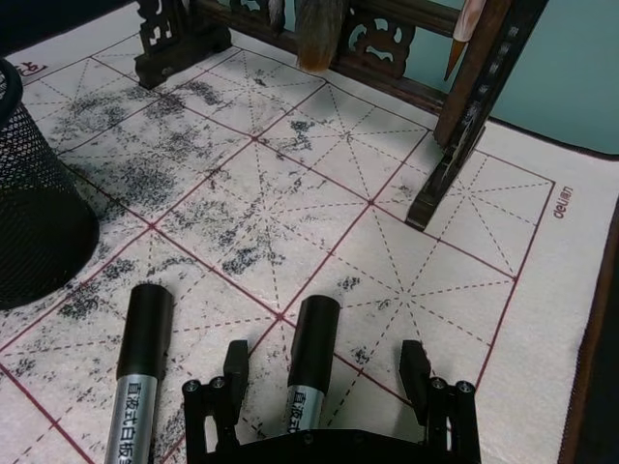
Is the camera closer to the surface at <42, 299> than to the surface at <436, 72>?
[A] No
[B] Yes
[B] Yes
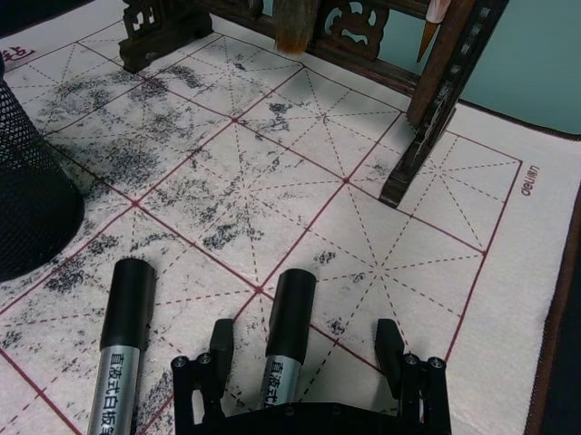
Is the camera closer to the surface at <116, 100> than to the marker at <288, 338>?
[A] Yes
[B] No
[B] No
